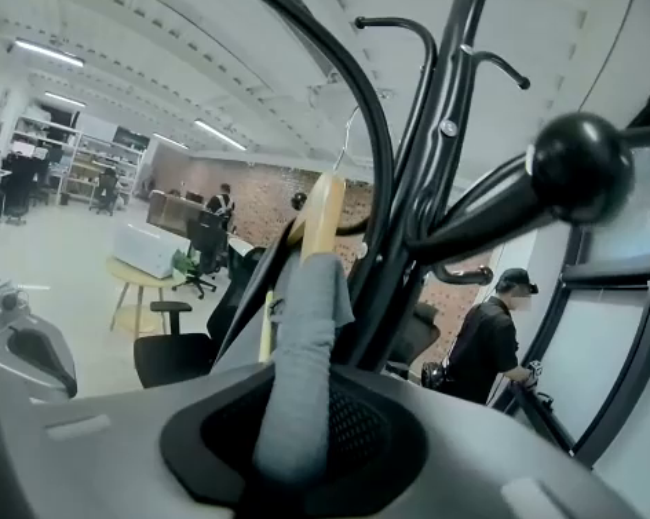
Q1. How far does the camera sit from the spot at (360, 204)? Use centimeters. A rough figure will do. Say it as you would aloud.
A1. Three hundred twenty-seven centimetres

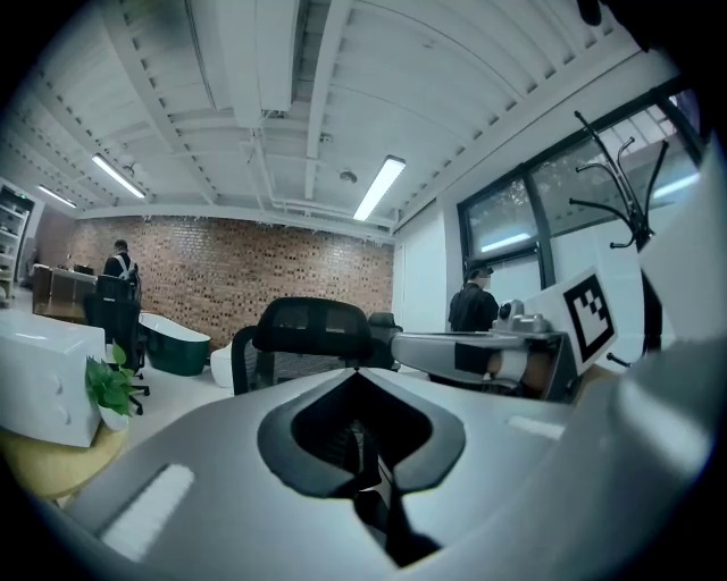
Q2. How far does the camera sit from the spot at (496, 185)? Use centimeters. A rough figure will do. Say it as you would aloud.
A2. One hundred forty-four centimetres

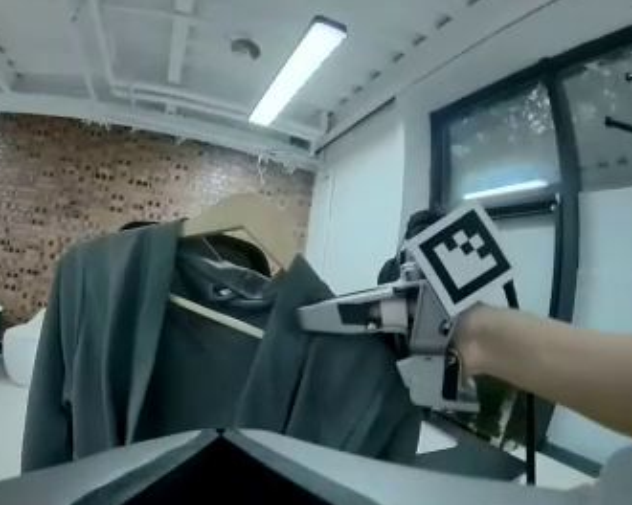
Q3. How far does the camera sit from the spot at (213, 144)? Use centimeters. A rough figure will do. Say it as you would aloud.
A3. Two hundred seventy-nine centimetres

